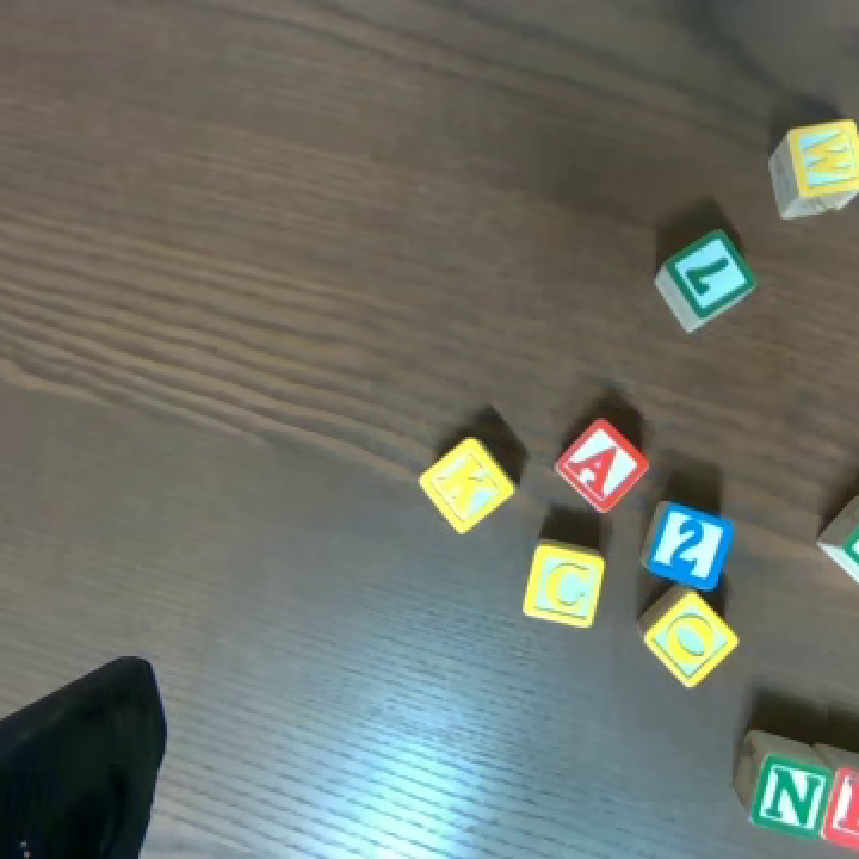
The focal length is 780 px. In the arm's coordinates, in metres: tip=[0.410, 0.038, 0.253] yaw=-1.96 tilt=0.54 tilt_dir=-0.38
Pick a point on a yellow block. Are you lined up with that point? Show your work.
Yellow block: at (566, 569)
Spot straight below the gripper: (527, 553)
Offset right in the image: about 0.017 m
Offset up in the image: about -0.004 m
Image right, in the arm's axes = (cos(yaw), sin(yaw)) = (cos(-1.96), sin(-1.96)) = (-0.379, -0.925)
Image up, in the arm's axes = (-sin(yaw), cos(yaw)) = (0.925, -0.379)
Move = offset right * image right + offset up * image up = 0.017 * (-0.379, -0.925) + (-0.004) * (0.925, -0.379) = (-0.010, -0.014) m
Goal = tip + move = (0.410, 0.038) + (-0.010, -0.014) = (0.400, 0.024) m
Distance to move = sqrt((-0.010)^2 + (-0.014)^2) = 0.017 m
Lined up (within 0.02 m)? 0.017 < 0.02, so yes
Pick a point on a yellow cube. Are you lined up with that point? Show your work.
Yellow cube: at (466, 485)
Spot straight below the gripper: (527, 553)
Offset right in the image: about -0.026 m
Offset up in the image: about 0.031 m
Image right, in the arm's axes = (cos(yaw), sin(yaw)) = (cos(-1.96), sin(-1.96)) = (-0.379, -0.925)
Image up, in the arm's axes = (-sin(yaw), cos(yaw)) = (0.925, -0.379)
Move = offset right * image right + offset up * image up = -0.026 * (-0.379, -0.925) + 0.031 * (0.925, -0.379) = (0.039, 0.012) m
Goal = tip + move = (0.410, 0.038) + (0.039, 0.012) = (0.449, 0.050) m
Distance to move = sqrt(0.039^2 + 0.012^2) = 0.041 m
Lined up (within 0.02 m)? 0.041 >= 0.02, so no
